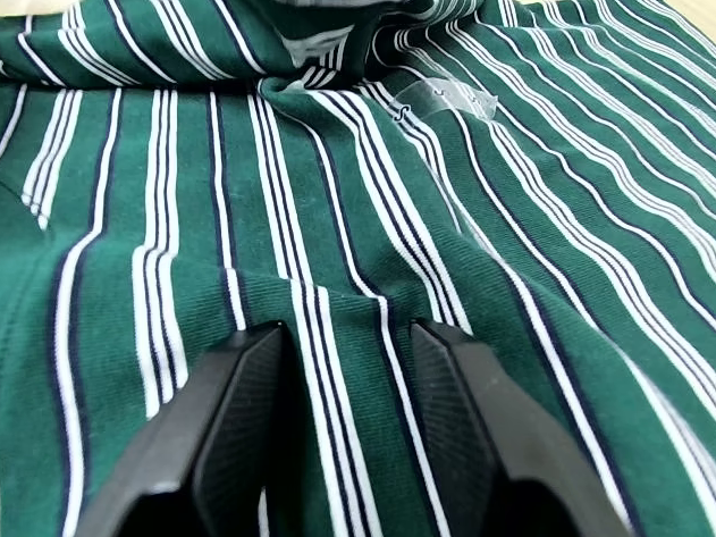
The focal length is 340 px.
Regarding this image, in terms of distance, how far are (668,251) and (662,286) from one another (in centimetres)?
1.8

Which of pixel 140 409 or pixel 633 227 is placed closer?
pixel 140 409

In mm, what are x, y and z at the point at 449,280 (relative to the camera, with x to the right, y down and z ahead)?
(28, 4, 104)

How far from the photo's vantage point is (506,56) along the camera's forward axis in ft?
0.671

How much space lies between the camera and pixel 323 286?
0.366ft

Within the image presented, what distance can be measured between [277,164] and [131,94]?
0.257 ft

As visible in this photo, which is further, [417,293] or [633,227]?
[633,227]

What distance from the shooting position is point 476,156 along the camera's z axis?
151 millimetres

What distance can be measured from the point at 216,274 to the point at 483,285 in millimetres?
77

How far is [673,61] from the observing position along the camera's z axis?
0.710 ft

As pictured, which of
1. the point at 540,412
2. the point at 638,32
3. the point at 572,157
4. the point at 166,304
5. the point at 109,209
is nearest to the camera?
the point at 540,412

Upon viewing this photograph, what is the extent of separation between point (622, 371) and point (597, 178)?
0.327 feet

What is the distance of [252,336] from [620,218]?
0.146 meters

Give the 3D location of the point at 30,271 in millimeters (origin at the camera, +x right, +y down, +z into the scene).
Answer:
(-86, 1, 90)

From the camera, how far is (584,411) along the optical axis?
0.275ft

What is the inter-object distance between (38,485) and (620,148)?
235mm

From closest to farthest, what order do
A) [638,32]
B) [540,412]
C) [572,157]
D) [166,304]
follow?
[540,412], [166,304], [572,157], [638,32]

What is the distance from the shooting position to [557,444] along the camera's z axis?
0.057 m

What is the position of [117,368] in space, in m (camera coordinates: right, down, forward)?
(-0.057, 0.024, 0.081)

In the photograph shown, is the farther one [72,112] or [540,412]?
[72,112]

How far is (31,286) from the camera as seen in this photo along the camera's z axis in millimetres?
85

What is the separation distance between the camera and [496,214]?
5.45 inches

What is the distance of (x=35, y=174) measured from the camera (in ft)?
0.426
